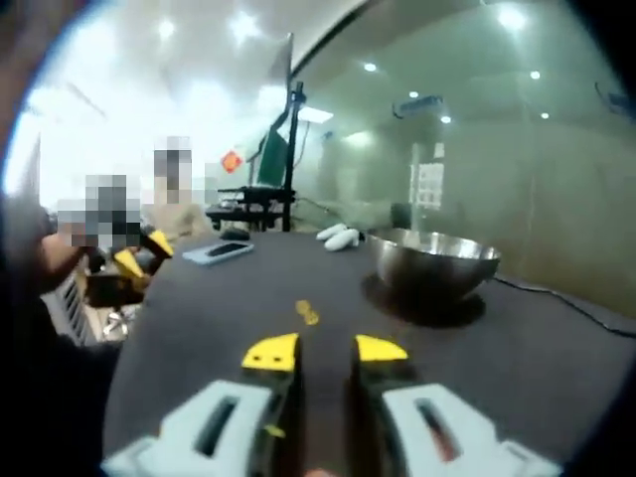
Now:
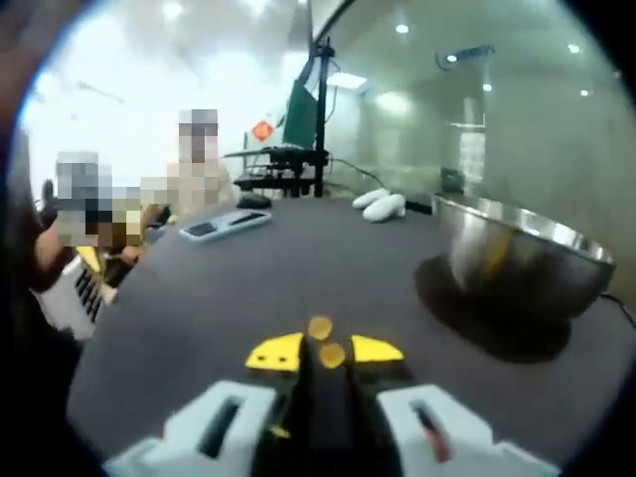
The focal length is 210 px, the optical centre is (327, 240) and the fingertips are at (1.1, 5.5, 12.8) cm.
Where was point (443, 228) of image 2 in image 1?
[373, 251]
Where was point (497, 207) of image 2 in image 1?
[415, 234]
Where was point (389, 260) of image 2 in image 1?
[343, 276]
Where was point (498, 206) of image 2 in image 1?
[416, 234]
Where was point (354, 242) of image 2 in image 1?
[318, 266]
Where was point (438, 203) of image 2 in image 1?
[368, 238]
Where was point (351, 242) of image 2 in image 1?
[316, 266]
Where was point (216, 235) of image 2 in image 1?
[211, 260]
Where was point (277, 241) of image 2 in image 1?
[259, 267]
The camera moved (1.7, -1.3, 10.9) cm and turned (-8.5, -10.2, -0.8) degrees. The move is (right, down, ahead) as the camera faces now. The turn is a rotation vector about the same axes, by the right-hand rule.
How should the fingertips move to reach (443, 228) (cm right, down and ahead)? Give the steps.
Same point in image 1: (373, 251)
Lens distortion: too large to triangulate
Depth ≈ 13.8 cm
Right of the camera ≈ 8.6 cm
Down from the camera ≈ -1.0 cm
From the fingertips = (right, down, depth) - fingertips = (8.6, -1.0, 13.8) - (1.1, 5.5, 12.8) = (7.5, -6.5, 1.0) cm
Between the fingers? no
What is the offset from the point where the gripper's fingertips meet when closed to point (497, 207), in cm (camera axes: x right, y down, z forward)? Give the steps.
Same point in image 1: (415, 234)
Lens distortion: too large to triangulate
Depth ≈ 19.5 cm
Right of the camera ≈ 21.2 cm
Down from the camera ≈ -4.2 cm
From the fingertips = (right, down, depth) - fingertips = (21.2, -4.2, 19.5) - (1.1, 5.5, 12.8) = (20.1, -9.7, 6.7) cm
Between the fingers? no
